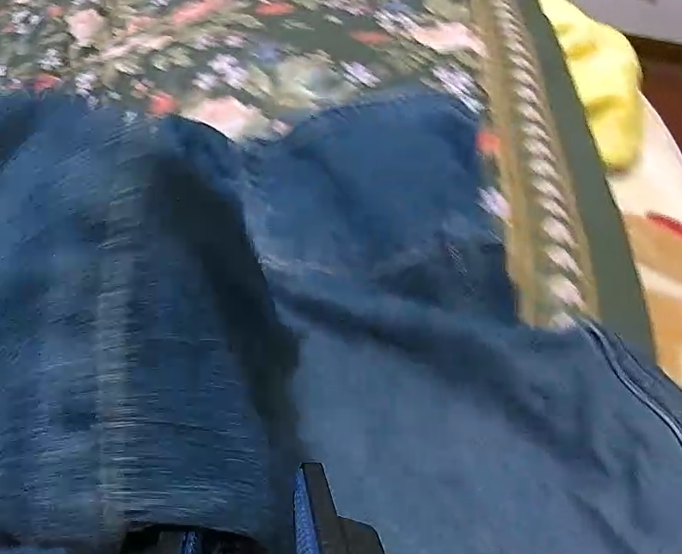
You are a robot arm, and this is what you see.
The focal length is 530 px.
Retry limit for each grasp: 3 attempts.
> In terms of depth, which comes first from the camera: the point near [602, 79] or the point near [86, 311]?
the point near [86, 311]
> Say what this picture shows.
Blue denim-like clothing is spread over a green floral cloth, with the tips of a gripper at the bottom edge.
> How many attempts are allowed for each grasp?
3 attempts
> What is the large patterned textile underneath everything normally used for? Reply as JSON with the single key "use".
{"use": "covering a surface such as a floor, table or bed"}
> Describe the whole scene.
Dark blue fabric that looks like denim clothing covers much of the view, and its left part is blurred by motion. It lies on a green textile with a flower pattern and a decorated border. A soft yellow item is at the upper right, and black and blue gripper parts show at the bottom.
